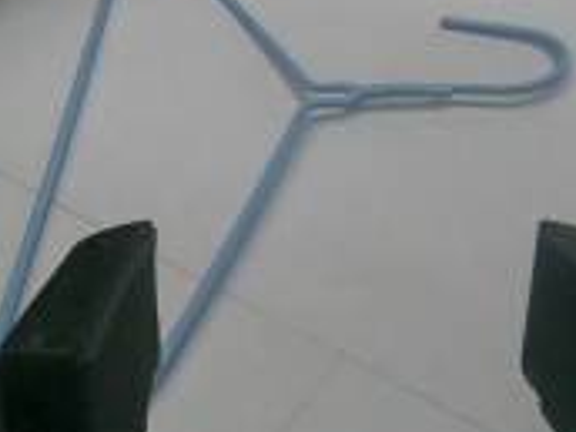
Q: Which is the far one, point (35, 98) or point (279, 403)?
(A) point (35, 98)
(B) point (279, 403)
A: A
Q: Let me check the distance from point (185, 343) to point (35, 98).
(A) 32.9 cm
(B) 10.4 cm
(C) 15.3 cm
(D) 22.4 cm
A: C
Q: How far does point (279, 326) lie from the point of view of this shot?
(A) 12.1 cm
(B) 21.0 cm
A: B
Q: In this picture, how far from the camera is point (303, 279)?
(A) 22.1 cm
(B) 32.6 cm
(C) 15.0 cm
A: A
